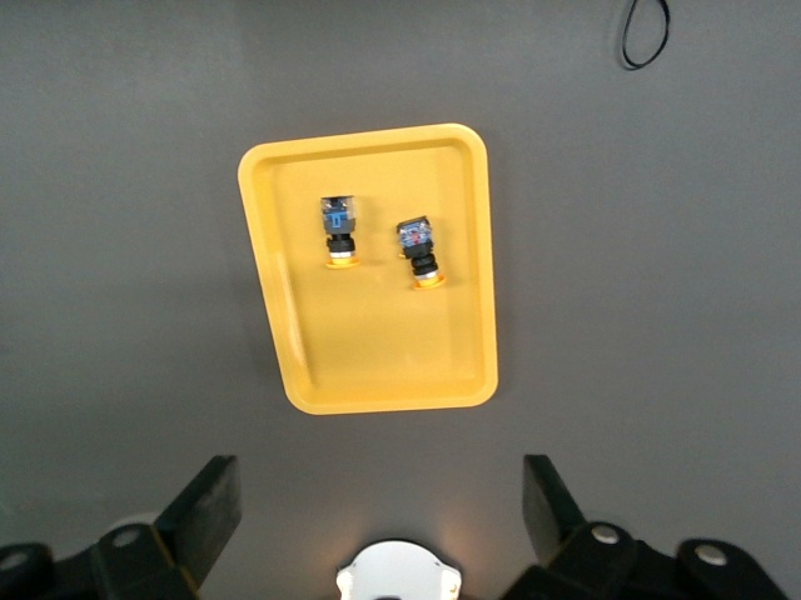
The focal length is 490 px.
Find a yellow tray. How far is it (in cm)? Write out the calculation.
Pixel: (366, 343)
Endpoints: (360, 132), (379, 410)
Apparent size = sqrt((379 - 360)**2 + (410 - 132)**2) = 279 px
Physical size ~ 33.5 cm
Depth = focal length * physical size / apparent size = 490 * 33.5 / 279 = 58.8 cm
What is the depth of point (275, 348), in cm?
59.5
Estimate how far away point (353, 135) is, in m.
0.500
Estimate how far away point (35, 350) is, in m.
0.650
